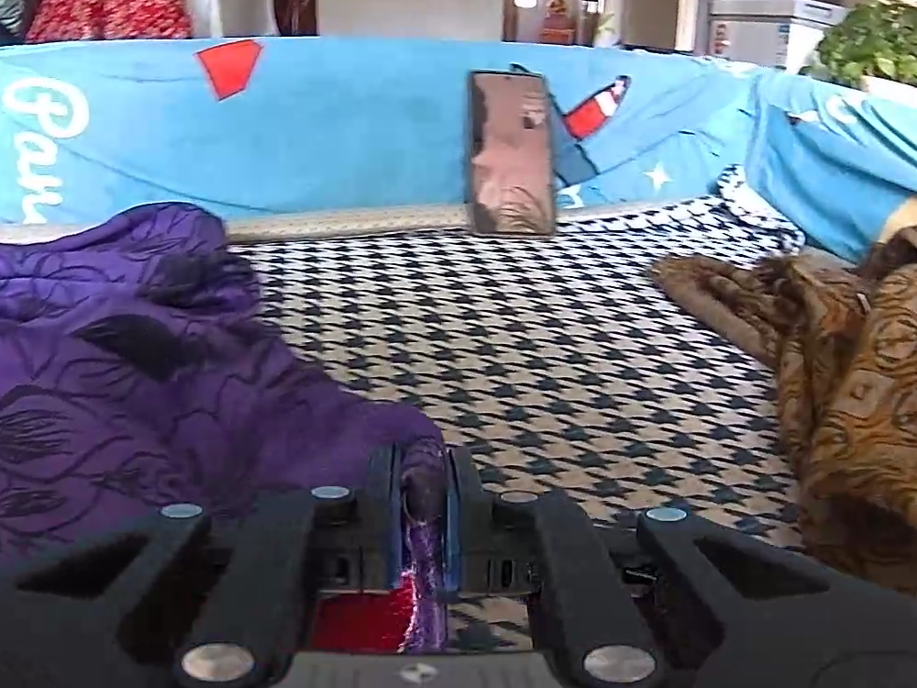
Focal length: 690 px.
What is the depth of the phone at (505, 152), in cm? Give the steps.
True size: about 7.7 cm
Edge pixels: (468, 152), (553, 152)
Size in the image = 553 - 468 = 85 px
Depth = focal length * true size / size in the image = 690 * 7.7 / 85 = 62.5 cm
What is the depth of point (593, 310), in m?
0.438
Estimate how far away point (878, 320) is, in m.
0.290
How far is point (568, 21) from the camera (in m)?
4.390
